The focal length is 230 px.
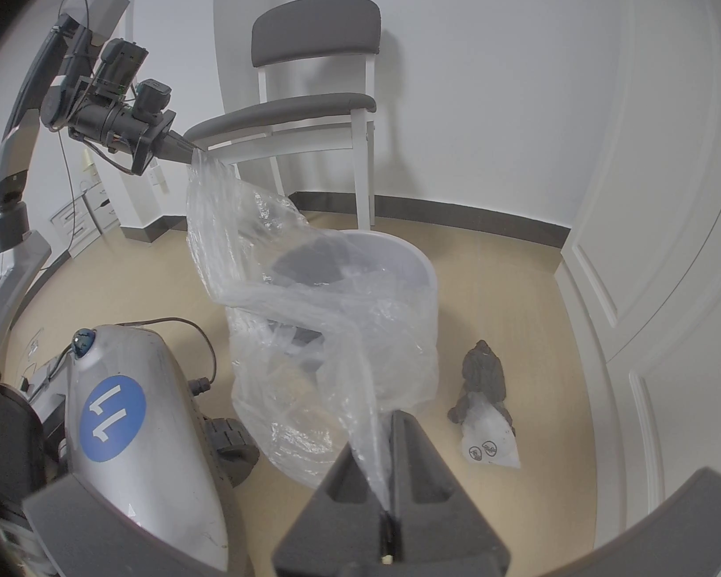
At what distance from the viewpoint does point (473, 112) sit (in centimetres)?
56.1

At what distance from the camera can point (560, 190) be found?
58.1 cm

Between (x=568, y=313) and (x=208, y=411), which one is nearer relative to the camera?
(x=208, y=411)

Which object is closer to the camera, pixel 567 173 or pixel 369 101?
pixel 369 101

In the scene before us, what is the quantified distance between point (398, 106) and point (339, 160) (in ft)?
1.00

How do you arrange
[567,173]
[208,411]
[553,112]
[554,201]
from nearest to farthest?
[208,411] < [553,112] < [567,173] < [554,201]

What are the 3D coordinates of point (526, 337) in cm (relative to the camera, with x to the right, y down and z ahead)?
(38.6, 11.4, 44.6)

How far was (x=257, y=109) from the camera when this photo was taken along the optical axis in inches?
12.67

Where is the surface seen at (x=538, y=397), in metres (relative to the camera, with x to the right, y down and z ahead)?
(0.345, 0.213, 0.340)

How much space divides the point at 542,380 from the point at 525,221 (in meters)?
0.61

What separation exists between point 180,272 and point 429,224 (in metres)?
0.99

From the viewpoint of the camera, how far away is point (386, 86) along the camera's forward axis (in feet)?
1.98

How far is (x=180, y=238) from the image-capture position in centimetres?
102.1

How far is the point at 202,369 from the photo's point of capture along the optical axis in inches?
18.13

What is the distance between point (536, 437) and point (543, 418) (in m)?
0.04

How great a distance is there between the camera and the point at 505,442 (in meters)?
0.23

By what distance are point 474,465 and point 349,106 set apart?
0.61 meters

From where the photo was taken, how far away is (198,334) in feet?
1.77

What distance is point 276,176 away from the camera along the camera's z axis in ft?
2.49

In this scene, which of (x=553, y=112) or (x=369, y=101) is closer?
(x=369, y=101)

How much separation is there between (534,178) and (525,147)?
0.11 meters

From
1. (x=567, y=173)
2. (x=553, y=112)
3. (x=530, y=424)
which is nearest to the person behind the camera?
(x=530, y=424)

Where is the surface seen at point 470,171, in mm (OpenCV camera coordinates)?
(373, -408, 687)
